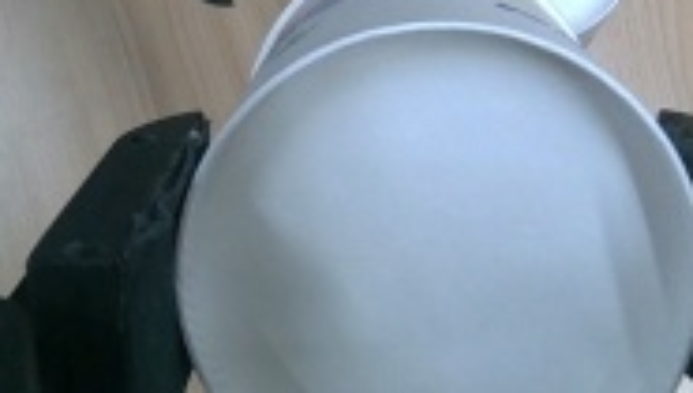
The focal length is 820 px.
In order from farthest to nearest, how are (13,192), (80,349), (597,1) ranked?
(13,192) > (597,1) > (80,349)

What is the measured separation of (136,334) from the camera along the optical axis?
7.3 cm

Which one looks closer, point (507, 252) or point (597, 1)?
point (507, 252)

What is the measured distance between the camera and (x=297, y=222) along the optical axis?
0.270 feet

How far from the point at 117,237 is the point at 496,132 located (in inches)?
1.44

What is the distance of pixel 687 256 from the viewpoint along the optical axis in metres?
0.082

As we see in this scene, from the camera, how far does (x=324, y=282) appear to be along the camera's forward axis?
0.275 ft

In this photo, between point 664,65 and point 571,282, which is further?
point 664,65

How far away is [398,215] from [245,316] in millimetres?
19

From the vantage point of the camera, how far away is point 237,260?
0.274ft

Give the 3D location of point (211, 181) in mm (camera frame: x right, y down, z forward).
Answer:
(-13, -2, 81)

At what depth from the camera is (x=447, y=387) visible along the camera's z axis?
8.7 centimetres

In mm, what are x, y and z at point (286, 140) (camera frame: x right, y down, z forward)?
(-6, -6, 80)

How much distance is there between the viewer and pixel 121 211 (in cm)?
7.7

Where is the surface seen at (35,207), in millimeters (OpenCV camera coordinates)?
(-133, 4, 353)

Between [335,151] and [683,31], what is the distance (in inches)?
12.66

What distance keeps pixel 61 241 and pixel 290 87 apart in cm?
2.6

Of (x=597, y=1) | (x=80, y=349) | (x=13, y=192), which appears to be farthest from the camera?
(x=13, y=192)

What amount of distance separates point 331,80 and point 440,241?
0.064 ft

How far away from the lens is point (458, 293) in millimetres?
84

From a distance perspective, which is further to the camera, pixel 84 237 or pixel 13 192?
pixel 13 192

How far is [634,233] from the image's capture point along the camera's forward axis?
0.267 feet
